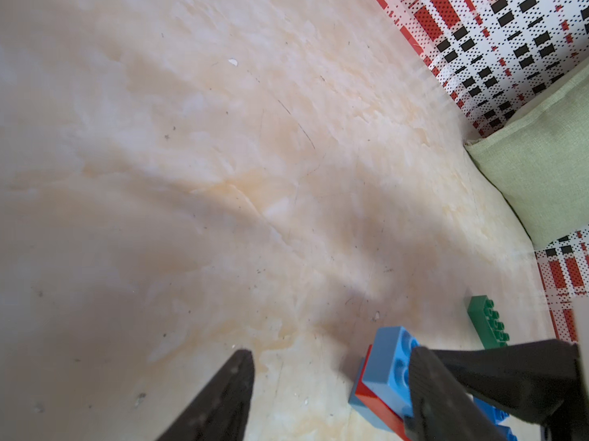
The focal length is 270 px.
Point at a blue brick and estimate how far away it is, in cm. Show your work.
Position in the image: (386, 374)
Edges: (387, 405), (393, 327)
Size in pixels = √((393 − 387)² + (405 − 327)²) = 78 px
Real size ≈ 4.0 cm
Distance from the camera = focal length × real size ÷ size in pixels = 270 × 4.0 ÷ 78 = 13.8 cm
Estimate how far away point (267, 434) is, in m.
0.15
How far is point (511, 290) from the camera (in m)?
0.48
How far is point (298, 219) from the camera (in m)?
0.20
